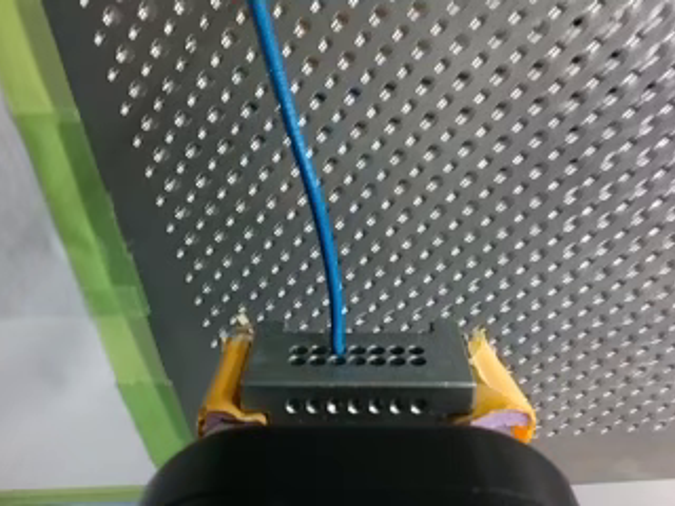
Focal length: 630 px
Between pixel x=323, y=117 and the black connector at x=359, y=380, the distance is 27.4 centimeters.
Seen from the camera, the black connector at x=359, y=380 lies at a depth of 11.0 centimeters.
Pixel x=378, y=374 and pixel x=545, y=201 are 30.3 centimeters apart.
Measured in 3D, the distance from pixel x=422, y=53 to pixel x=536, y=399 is 27.5 centimeters.
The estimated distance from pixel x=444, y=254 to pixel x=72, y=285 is 25.7 centimeters.
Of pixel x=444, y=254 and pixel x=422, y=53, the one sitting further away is pixel x=444, y=254.
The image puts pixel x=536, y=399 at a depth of 47.6 centimeters.
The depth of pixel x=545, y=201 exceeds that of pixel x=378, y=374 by 27.4 centimeters.
